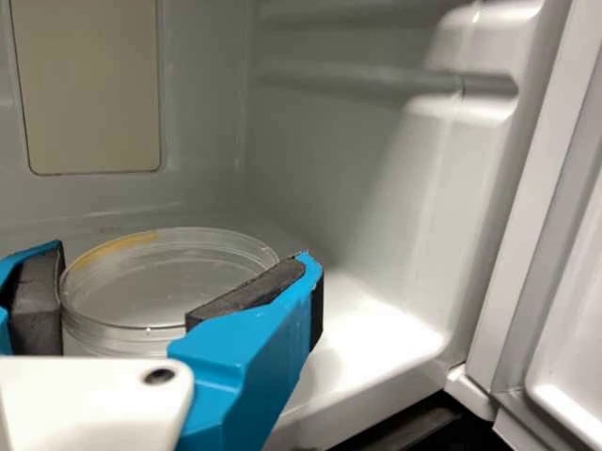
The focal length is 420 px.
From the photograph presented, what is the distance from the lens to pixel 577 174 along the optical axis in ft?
0.558

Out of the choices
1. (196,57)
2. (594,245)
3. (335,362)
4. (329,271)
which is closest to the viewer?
(594,245)

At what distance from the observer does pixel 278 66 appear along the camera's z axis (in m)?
0.360

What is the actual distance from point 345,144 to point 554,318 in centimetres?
16.3

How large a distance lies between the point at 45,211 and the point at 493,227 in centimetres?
34.1

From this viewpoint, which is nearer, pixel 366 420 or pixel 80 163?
pixel 366 420

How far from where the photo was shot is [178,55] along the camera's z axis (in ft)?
1.228

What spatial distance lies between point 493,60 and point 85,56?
30.2cm

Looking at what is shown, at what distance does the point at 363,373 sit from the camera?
21.1 centimetres

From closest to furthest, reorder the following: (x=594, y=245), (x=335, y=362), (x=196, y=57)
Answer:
(x=594, y=245) → (x=335, y=362) → (x=196, y=57)

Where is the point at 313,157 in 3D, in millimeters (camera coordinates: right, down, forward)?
(12, -51, 329)

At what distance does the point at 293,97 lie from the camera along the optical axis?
1.136 ft

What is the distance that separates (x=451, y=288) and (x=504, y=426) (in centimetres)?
7.4

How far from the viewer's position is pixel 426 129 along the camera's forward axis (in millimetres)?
227

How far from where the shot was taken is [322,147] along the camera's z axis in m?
0.318

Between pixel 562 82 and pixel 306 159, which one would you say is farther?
pixel 306 159

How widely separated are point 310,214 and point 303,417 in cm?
18.1

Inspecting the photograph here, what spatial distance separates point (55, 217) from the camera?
1.187 feet

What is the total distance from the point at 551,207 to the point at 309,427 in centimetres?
14.2

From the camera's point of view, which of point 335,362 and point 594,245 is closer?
point 594,245

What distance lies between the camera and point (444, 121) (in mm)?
216

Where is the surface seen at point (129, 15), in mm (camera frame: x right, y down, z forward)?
(-137, -168, 345)

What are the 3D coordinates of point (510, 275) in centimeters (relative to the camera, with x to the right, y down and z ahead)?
(10.2, 2.6, 20.5)
